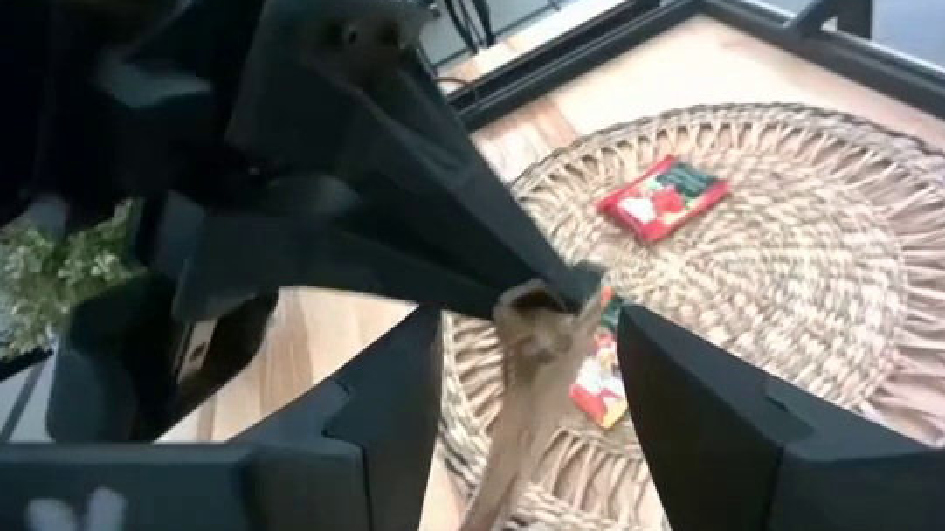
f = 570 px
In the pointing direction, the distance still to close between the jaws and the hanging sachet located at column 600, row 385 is 183 mm.
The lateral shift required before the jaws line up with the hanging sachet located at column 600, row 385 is 63 mm to the right.
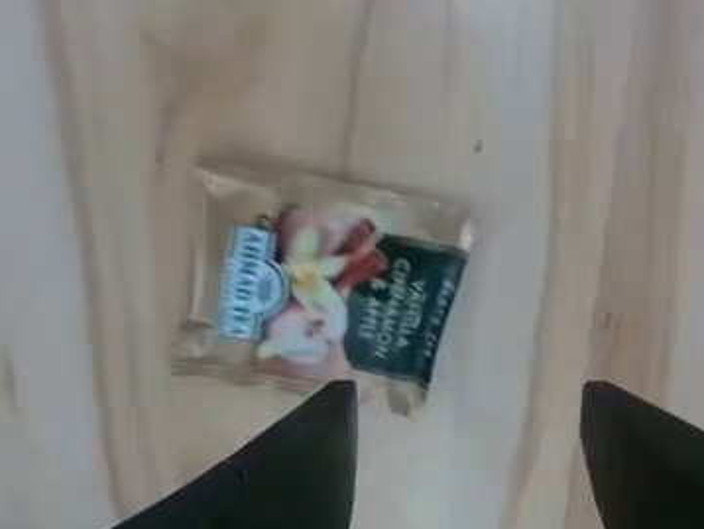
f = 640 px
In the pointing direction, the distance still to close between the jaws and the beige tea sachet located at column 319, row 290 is 71 mm.
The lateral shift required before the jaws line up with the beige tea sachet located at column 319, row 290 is 35 mm to the left.
